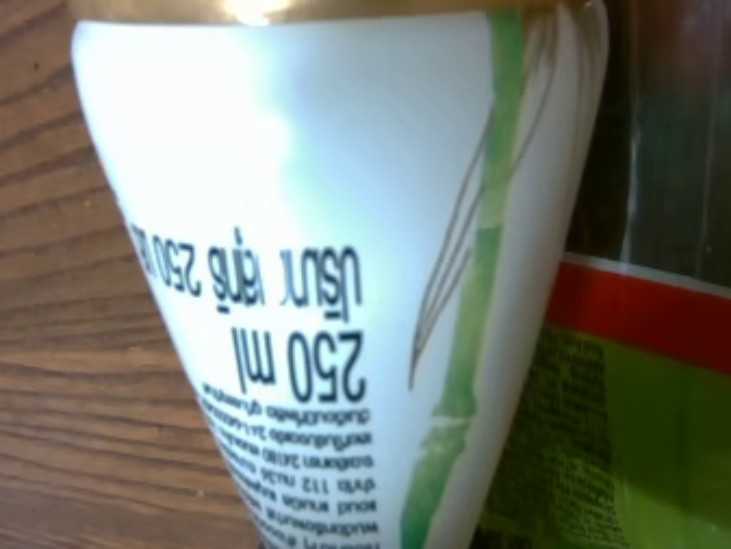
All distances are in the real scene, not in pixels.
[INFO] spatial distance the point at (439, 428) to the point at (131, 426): 16.1 centimetres
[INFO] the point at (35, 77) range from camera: 16.6 centimetres
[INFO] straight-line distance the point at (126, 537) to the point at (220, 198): 20.0 centimetres
